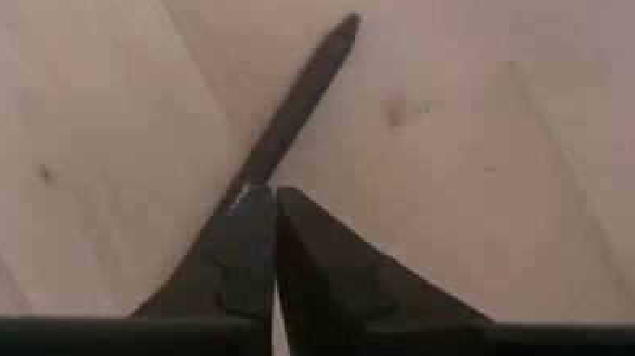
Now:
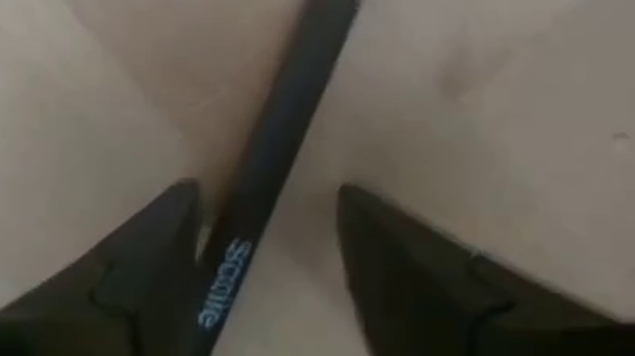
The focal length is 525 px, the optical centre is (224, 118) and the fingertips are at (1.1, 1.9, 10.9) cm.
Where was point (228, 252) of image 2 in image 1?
[244, 188]
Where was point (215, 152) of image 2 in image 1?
[245, 132]
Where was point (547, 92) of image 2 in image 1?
[448, 136]
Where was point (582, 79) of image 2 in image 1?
[470, 132]
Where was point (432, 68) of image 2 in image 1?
[382, 108]
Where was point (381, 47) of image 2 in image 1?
[352, 90]
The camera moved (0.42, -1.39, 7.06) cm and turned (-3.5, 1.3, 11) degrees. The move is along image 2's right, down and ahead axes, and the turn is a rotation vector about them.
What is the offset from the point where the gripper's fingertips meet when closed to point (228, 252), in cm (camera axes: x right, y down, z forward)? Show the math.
In image 1: (244, 188)
Lens distortion: small
Corrected for the turn = (244, 188) rotated by (3.5, -1.3, -11) degrees = (242, 152)
Shift in y = 152 - 252 = -100 px
Pixels from centre = 152 - 118 = 34 px
Depth = (focal length * move down - pixels from centre * move ahead) / shift = (525 * (-1.39) - 34 * 7.06) / (-100) = (-729.75 - 240.04) / (-100) = -969.79 / (-100) = 9.7 cm
Right of the camera = (x - centre x) * depth / focal length = (228 - 224) * 9.7 / 525 = 0.1 cm
Down from the camera = (y - centre y) * depth / focal length = (252 - 118) * 9.7 / 525 = 2.5 cm
From the fingertips = (right, down, depth) - fingertips = (0.1, 2.5, 9.7) - (1.1, 1.9, 10.9) = (-1.0, 0.6, -1.2) cm
Between the fingers? yes
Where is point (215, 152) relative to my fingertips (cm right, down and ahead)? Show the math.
In image 1: (245, 132)
Lens distortion: small
Corrected for the turn = (245, 132) rotated by (3.5, -1.3, -11) degrees = (232, 97)
Shift in y = 97 - 152 = -55 px
Pixels from centre = 97 - 118 = -21 px
Depth = (focal length * move down - pixels from centre * move ahead) / shift = (525 * (-1.39) - (-21) * 7.06) / (-55) = (-729.75 - (-148.26)) / (-55) = -581.49 / (-55) = 10.6 cm
Right of the camera = (x - centre x) * depth / focal length = (215 - 224) * 10.6 / 525 = -0.2 cm
Down from the camera = (y - centre y) * depth / focal length = (152 - 118) * 10.6 / 525 = 0.7 cm
From the fingertips = (right, down, depth) - fingertips = (-0.2, 0.7, 10.6) - (1.1, 1.9, 10.9) = (-1.3, -1.2, -0.3) cm
Between the fingers? maybe
